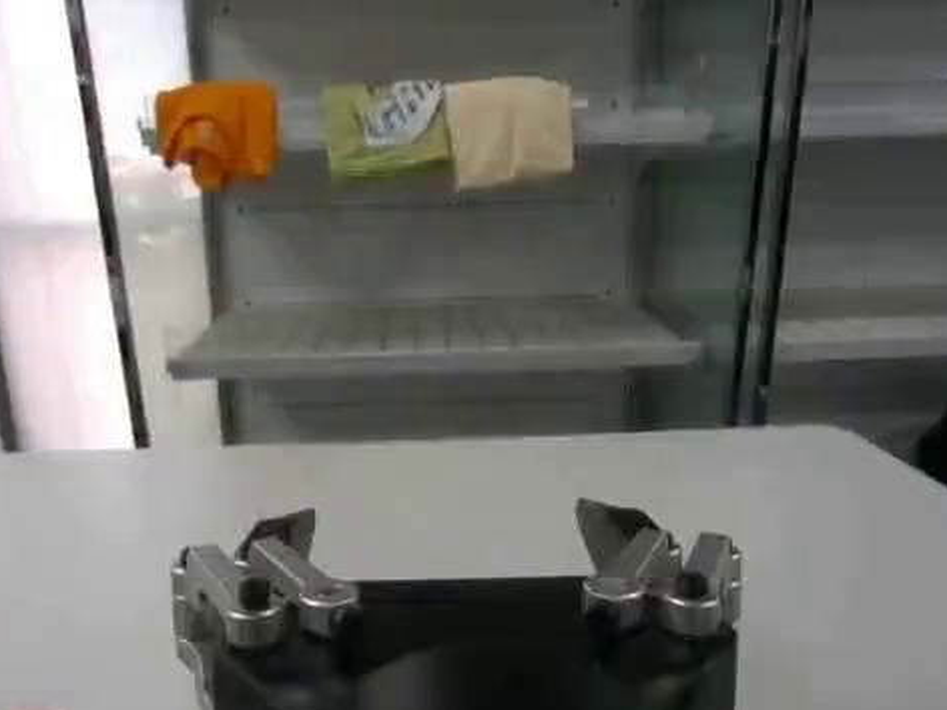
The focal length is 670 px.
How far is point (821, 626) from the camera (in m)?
0.34
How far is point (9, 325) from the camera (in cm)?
171.0
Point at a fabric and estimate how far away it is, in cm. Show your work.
Pixel: (510, 111)
Edges: (451, 138), (570, 123)
Size in pixels = sqrt((570 - 451)^2 + (138 - 123)^2) = 120 px
Real size ≈ 18.6 cm
Distance from the camera = focal length * real size / size in pixels = 670 * 18.6 / 120 = 103.9 cm
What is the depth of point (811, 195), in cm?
142.5
